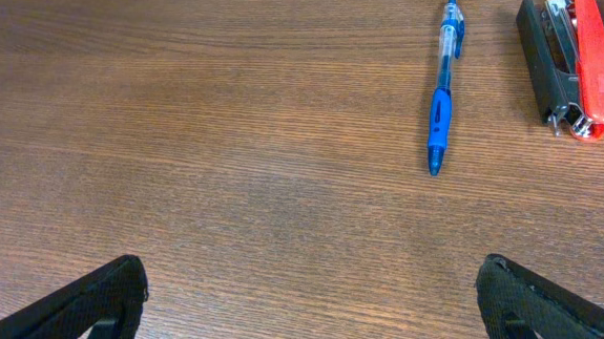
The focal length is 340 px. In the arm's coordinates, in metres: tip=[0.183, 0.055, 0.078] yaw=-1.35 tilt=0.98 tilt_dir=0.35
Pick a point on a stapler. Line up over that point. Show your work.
Stapler: at (561, 27)
Spot straight below the gripper: (348, 303)
Gap right in the image ≈ 0.139 m
Gap up in the image ≈ 0.151 m
Image right, in the arm's axes = (cos(yaw), sin(yaw)) = (cos(-1.35), sin(-1.35)) = (0.219, -0.976)
Image up, in the arm's axes = (-sin(yaw), cos(yaw)) = (0.976, 0.219)
Move = gap right * image right + gap up * image up = 0.139 * (0.219, -0.976) + 0.151 * (0.976, 0.219) = (0.178, -0.103) m
Target = tip + move = (0.183, 0.055) + (0.178, -0.103) = (0.361, -0.048) m
Length of the move = sqrt(0.178^2 + (-0.103)^2) = 0.206 m
Lined up to begin with (within 0.02 m)? 0.206 >= 0.02, so no
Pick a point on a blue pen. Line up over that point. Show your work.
Blue pen: at (452, 35)
Spot straight below the gripper: (348, 303)
Gap right in the image ≈ 0.079 m
Gap up in the image ≈ 0.167 m
Image right, in the arm's axes = (cos(yaw), sin(yaw)) = (cos(-1.35), sin(-1.35)) = (0.219, -0.976)
Image up, in the arm's axes = (-sin(yaw), cos(yaw)) = (0.976, 0.219)
Move = gap right * image right + gap up * image up = 0.079 * (0.219, -0.976) + 0.167 * (0.976, 0.219) = (0.180, -0.041) m
Target = tip + move = (0.183, 0.055) + (0.180, -0.041) = (0.363, 0.014) m
Length of the move = sqrt(0.180^2 + (-0.041)^2) = 0.185 m
Lined up to begin with (within 0.02 m)? 0.185 >= 0.02, so no
